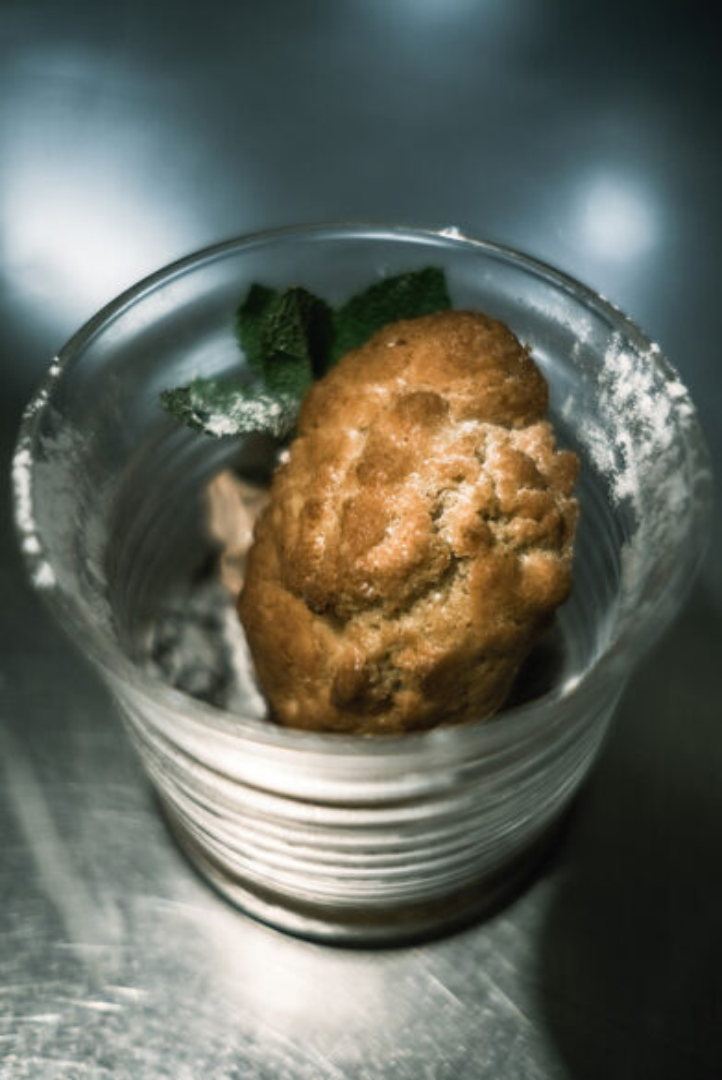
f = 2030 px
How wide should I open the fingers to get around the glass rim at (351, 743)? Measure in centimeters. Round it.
The real-world width of the glass rim at (351, 743) is close to 8 centimeters.
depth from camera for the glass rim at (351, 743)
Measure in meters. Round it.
The glass rim at (351, 743) has a depth from the camera of 0.22 meters.
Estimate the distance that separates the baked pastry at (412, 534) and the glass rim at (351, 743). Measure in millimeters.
Taking depth into account, the baked pastry at (412, 534) and the glass rim at (351, 743) are 30 millimeters apart.
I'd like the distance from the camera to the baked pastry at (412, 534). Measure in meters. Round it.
From the viewpoint of this photo, the baked pastry at (412, 534) is 0.24 meters away.
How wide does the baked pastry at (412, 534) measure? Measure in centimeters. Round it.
The physical width of the baked pastry at (412, 534) comes out to 4 centimeters.
